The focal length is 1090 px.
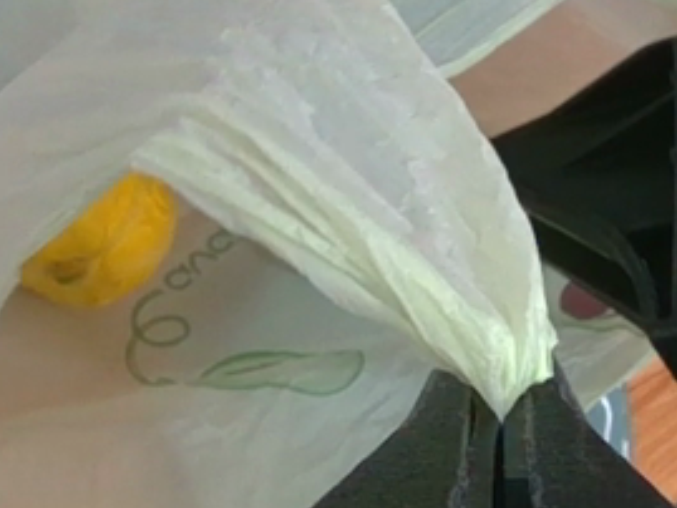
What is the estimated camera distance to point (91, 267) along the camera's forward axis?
1.151 feet

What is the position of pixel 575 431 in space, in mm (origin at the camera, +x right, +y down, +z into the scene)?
(23, 17, 103)

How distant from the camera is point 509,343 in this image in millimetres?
130

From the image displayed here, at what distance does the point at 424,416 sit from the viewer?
11.0cm

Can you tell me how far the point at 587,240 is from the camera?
0.275 meters

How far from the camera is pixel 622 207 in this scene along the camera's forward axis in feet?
0.897

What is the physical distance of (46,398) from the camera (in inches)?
14.64

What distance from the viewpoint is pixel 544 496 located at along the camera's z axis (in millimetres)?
88

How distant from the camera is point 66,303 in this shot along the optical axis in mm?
372

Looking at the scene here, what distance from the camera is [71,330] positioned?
14.85 inches

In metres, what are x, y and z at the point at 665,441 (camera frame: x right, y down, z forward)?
(0.167, 0.096, 0.539)
